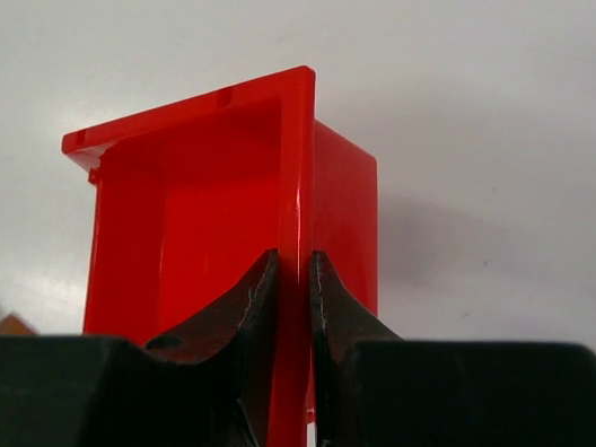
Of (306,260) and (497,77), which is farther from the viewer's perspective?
(497,77)

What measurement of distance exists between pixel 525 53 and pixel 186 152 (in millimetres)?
258

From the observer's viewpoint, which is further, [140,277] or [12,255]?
[12,255]

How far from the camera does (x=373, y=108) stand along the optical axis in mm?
324

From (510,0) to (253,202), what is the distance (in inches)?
9.90

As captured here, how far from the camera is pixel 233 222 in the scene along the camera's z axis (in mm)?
228

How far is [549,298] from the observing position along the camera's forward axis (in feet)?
1.01

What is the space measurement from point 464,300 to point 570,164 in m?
0.12

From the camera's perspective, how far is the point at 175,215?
251 mm

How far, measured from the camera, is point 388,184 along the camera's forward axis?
0.32 meters

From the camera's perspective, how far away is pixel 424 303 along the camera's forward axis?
0.32 meters

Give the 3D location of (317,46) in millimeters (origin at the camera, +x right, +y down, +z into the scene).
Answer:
(15, -133, 328)

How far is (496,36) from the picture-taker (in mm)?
313

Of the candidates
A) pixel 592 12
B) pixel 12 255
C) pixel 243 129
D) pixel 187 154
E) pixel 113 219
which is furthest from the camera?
pixel 12 255

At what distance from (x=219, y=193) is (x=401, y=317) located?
167 mm

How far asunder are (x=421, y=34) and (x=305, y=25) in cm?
8.7

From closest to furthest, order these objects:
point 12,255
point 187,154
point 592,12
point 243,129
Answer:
point 243,129, point 187,154, point 592,12, point 12,255

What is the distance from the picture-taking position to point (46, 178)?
1.159 ft

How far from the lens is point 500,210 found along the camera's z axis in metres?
0.31

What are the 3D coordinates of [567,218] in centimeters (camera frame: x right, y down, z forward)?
(19.1, -0.4, 30.8)

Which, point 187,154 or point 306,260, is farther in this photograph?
point 187,154

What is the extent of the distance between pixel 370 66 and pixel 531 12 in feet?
0.40

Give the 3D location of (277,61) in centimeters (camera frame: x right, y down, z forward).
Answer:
(-1.6, -12.3, 33.2)
